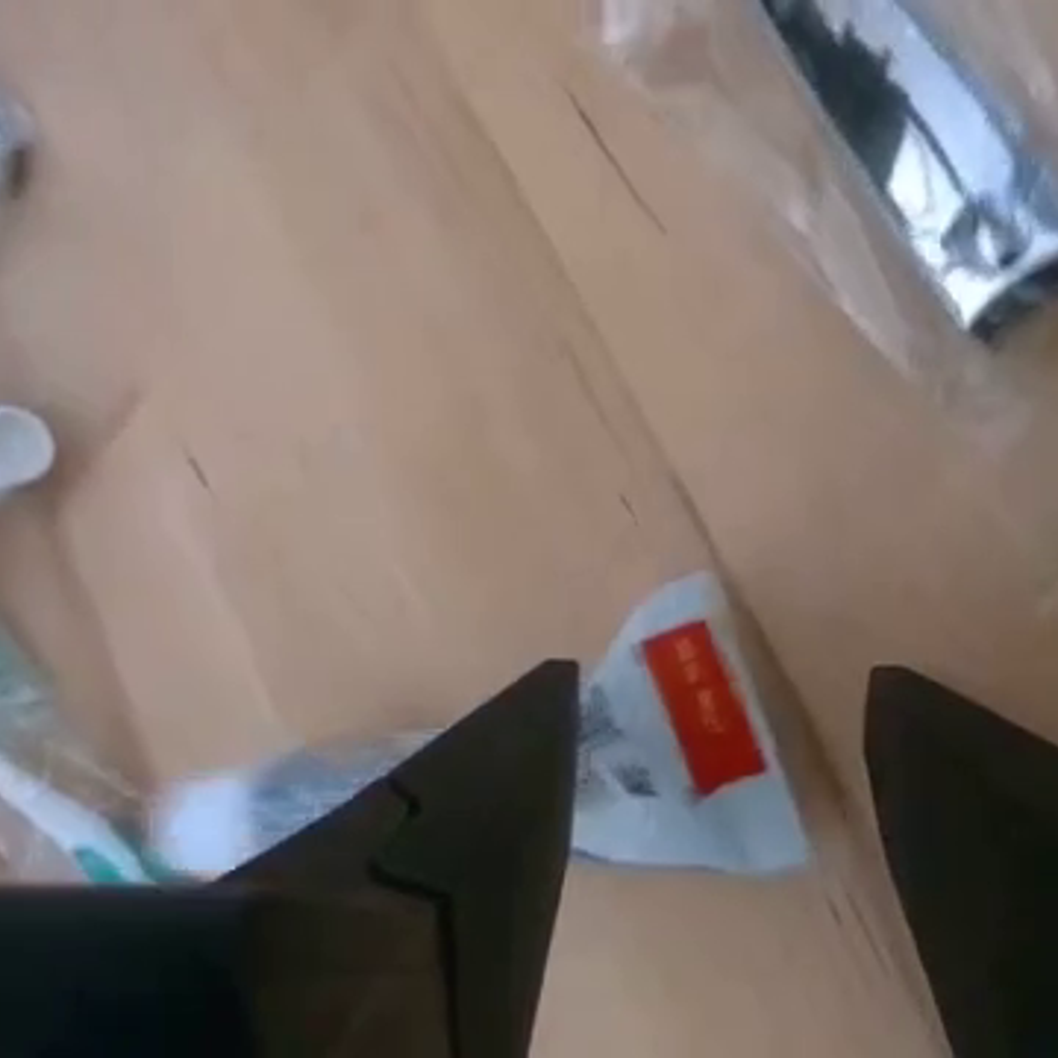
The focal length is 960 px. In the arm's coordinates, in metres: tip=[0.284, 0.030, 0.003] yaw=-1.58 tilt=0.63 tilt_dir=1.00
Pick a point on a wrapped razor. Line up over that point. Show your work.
Wrapped razor: pixel (924, 163)
Going straight down, the gripper lands at: (790, 678)
Error right in the image ≈ 0.019 m
Error up in the image ≈ 0.056 m
Image right, in the arm's axes = (cos(yaw), sin(yaw)) = (cos(-1.58), sin(-1.58)) = (-0.009, -1.000)
Image up, in the arm's axes = (-sin(yaw), cos(yaw)) = (1.000, -0.009)
Move = error right × image right + error up × image up = 0.019 × (-0.009, -1.000) + 0.056 × (1.000, -0.009) = (0.056, -0.020) m
New position = tip + move = (0.284, 0.030) + (0.056, -0.020) = (0.340, 0.010) m
Distance to move = √(0.056² + (-0.020)²) = 0.059 m
Lined up already (within 0.02 m)? 0.059 ≥ 0.02, so no
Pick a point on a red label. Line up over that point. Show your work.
Red label: pixel (697, 733)
Going straight down, the gripper lands at: (790, 678)
Error right in the image ≈ -0.012 m
Error up in the image ≈ -0.008 m
Image right, in the arm's axes = (cos(yaw), sin(yaw)) = (cos(-1.58), sin(-1.58)) = (-0.009, -1.000)
Image up, in the arm's axes = (-sin(yaw), cos(yaw)) = (1.000, -0.009)
Move = error right × image right + error up × image up = -0.012 × (-0.009, -1.000) + (-0.008) × (1.000, -0.009) = (-0.008, 0.012) m
New position = tip + move = (0.284, 0.030) + (-0.008, 0.012) = (0.276, 0.042) m
Distance to move = √((-0.008)² + 0.012²) = 0.014 m
Lined up already (within 0.02 m)? 0.014 < 0.02, so yes
